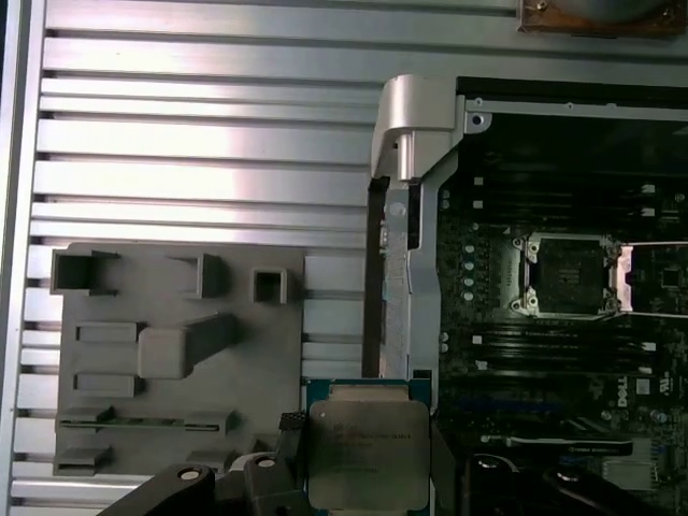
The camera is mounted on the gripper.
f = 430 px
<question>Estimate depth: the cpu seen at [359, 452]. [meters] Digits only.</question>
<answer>0.149</answer>
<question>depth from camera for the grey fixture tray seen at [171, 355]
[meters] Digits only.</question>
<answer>0.247</answer>
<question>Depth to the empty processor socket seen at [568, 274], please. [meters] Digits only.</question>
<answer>0.373</answer>
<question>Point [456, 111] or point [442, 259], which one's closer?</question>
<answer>point [456, 111]</answer>
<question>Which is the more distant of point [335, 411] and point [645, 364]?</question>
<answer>point [645, 364]</answer>
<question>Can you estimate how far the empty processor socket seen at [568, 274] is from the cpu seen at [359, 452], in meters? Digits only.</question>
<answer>0.301</answer>
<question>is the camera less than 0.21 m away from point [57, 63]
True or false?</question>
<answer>False.</answer>
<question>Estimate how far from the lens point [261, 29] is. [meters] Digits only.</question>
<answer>0.407</answer>
